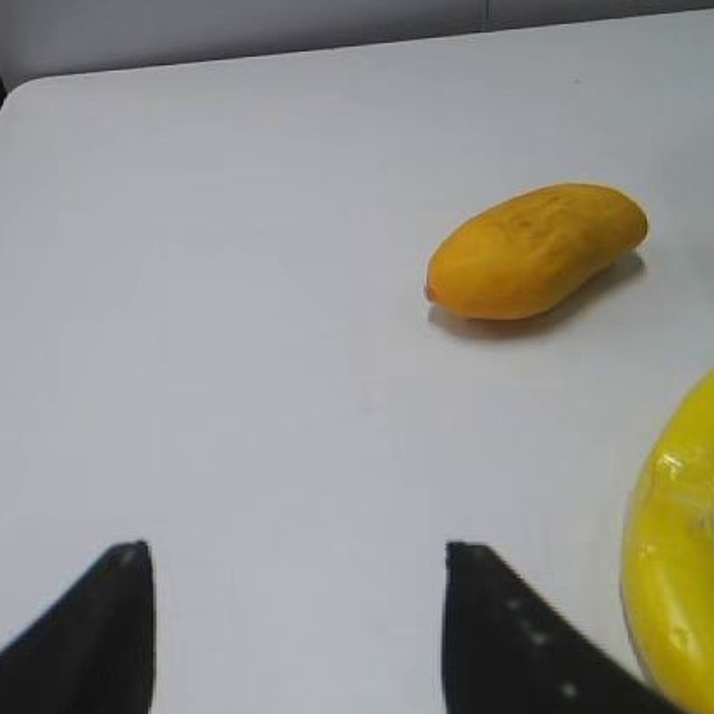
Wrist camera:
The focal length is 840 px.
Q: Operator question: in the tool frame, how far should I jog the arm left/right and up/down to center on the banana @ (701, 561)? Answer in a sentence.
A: The in-plane displacement from the gripper axis to the banana @ (701, 561) amounts to 15.6 centimeters to the right and 10.6 centimeters down.
